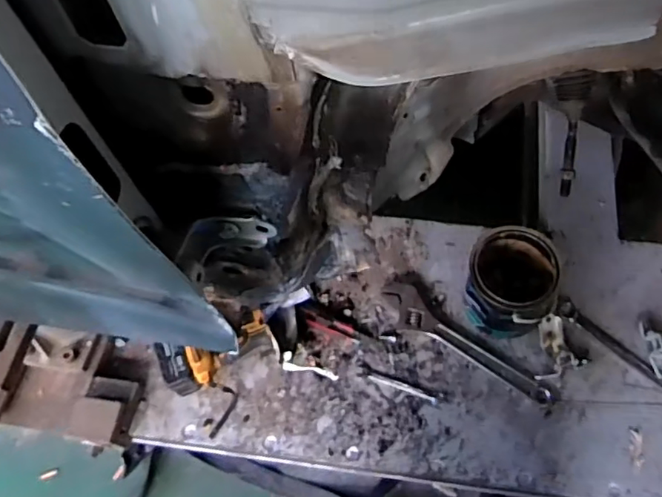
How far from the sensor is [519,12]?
0.789 feet

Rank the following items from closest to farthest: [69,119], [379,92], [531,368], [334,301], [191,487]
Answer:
[69,119] → [379,92] → [531,368] → [334,301] → [191,487]

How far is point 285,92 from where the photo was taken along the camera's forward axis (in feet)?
1.11

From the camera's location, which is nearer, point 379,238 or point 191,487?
point 379,238

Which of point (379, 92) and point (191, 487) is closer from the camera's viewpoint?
point (379, 92)

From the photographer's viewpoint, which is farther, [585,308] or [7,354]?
[585,308]

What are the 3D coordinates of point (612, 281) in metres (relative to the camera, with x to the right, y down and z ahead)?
(0.564, 0.065, 1.048)

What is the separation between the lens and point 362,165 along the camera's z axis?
534 millimetres

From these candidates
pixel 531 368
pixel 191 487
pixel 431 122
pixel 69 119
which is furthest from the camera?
pixel 191 487

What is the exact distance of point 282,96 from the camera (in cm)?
34.5

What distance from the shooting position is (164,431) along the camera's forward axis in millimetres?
1061

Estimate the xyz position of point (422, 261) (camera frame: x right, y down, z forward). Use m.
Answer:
(0.194, 0.025, 1.122)

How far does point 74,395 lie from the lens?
3.522 ft

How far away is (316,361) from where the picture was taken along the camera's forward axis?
3.467ft

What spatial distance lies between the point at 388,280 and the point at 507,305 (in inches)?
10.82

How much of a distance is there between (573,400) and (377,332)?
376mm

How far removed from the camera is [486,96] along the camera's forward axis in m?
0.73

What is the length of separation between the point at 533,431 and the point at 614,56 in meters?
0.65

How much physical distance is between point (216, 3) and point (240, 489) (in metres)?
1.48

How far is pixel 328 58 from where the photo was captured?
0.28 metres

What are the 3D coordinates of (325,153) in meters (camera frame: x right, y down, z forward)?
(-0.002, -0.089, 0.512)

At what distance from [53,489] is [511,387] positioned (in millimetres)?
1291

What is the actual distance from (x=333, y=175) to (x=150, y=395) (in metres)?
0.71
